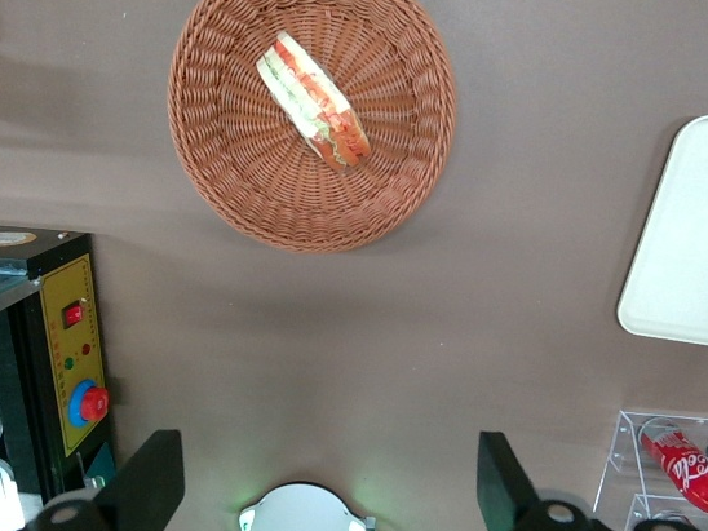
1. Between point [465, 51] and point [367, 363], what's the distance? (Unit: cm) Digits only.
39.3
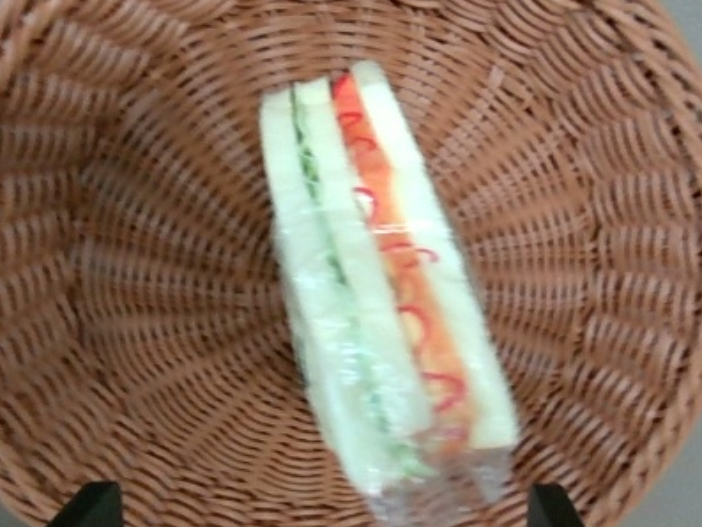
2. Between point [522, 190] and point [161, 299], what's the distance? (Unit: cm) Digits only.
15.4
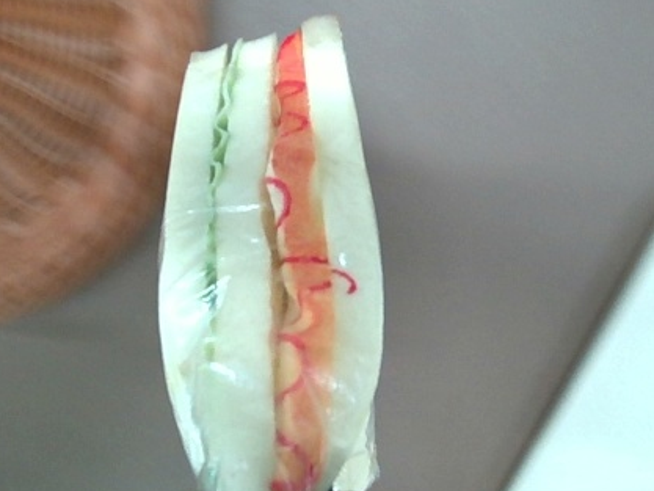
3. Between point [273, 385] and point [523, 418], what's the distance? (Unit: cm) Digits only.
29.3
